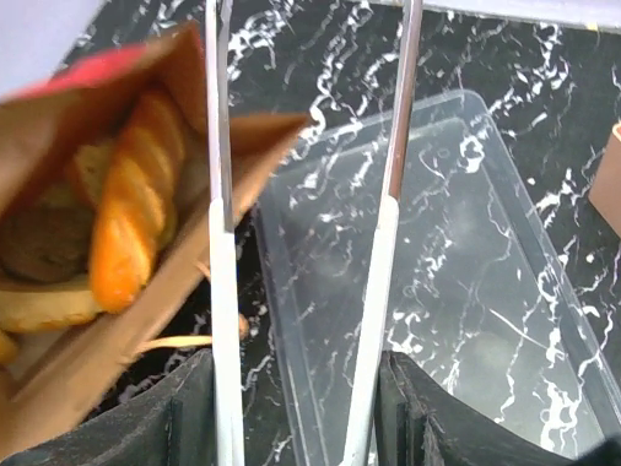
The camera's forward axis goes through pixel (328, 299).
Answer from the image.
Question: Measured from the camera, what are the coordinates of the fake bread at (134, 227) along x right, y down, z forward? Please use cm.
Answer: (-12.8, -4.8, 34.9)

